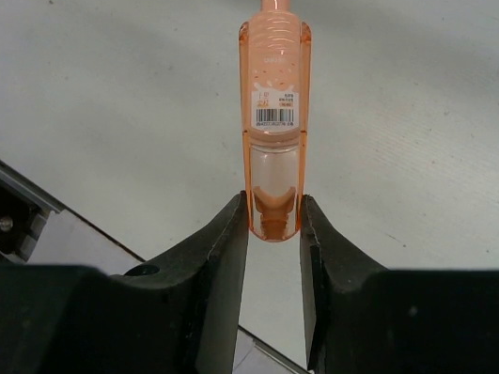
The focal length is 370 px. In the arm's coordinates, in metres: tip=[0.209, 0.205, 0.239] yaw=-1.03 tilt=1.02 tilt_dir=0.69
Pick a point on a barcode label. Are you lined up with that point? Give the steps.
Barcode label: at (266, 116)
Spot straight below the gripper: (275, 205)
Error right in the picture: about 0.004 m
Error up in the picture: about 0.032 m
Picture right, in the arm's axes = (cos(yaw), sin(yaw)) = (cos(-1.03), sin(-1.03)) = (0.515, -0.857)
Picture up, in the arm's axes = (-sin(yaw), cos(yaw)) = (0.857, 0.515)
Move = error right * picture right + error up * picture up = 0.004 * (0.515, -0.857) + 0.032 * (0.857, 0.515) = (0.029, 0.013) m
New position = tip + move = (0.209, 0.205) + (0.029, 0.013) = (0.238, 0.218) m
Distance to move = sqrt(0.029^2 + 0.013^2) = 0.032 m
Lined up (within 0.02 m)? 0.032 >= 0.02, so no
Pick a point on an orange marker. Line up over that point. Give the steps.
Orange marker: at (274, 37)
Spot straight below the gripper: (275, 205)
Error right in the picture: about 0.008 m
Error up in the picture: about 0.057 m
Picture right, in the arm's axes = (cos(yaw), sin(yaw)) = (cos(-1.03), sin(-1.03)) = (0.515, -0.857)
Picture up, in the arm's axes = (-sin(yaw), cos(yaw)) = (0.857, 0.515)
Move = error right * picture right + error up * picture up = 0.008 * (0.515, -0.857) + 0.057 * (0.857, 0.515) = (0.053, 0.022) m
New position = tip + move = (0.209, 0.205) + (0.053, 0.022) = (0.262, 0.227) m
Distance to move = sqrt(0.053^2 + 0.022^2) = 0.057 m
Already lined up (within 0.02 m)? 0.057 >= 0.02, so no
